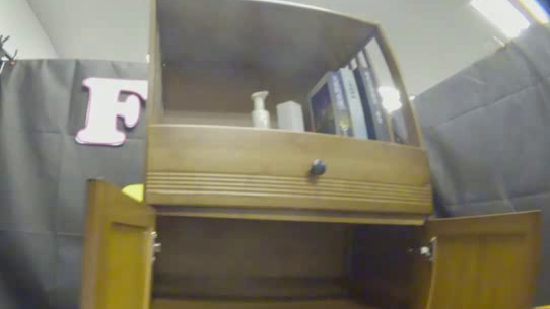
**Question:** Which is the more faraway one, the surface at (239, 256) or the shoe cabinet at (288, 185)?
A) the surface at (239, 256)
B) the shoe cabinet at (288, 185)
**Answer:** A)

**Question:** i need the depth for the surface at (112, 263)
A) 13.4 centimeters
B) 82.4 centimeters
C) 45.0 centimeters
D) 24.6 centimeters
**Answer:** D)

**Question:** What's the camera's distance to the surface at (45, 299)?
A) 157.0 centimeters
B) 33.7 centimeters
C) 338.9 centimeters
D) 72.7 centimeters
**Answer:** D)

**Question:** What's the camera's distance to the surface at (105, 158)?
A) 308.1 centimeters
B) 177.7 centimeters
C) 102.6 centimeters
**Answer:** C)

**Question:** What's the depth of the surface at (20, 274) in this frame?
A) 15.9 centimeters
B) 33.7 centimeters
C) 71.4 centimeters
D) 7.5 centimeters
**Answer:** C)

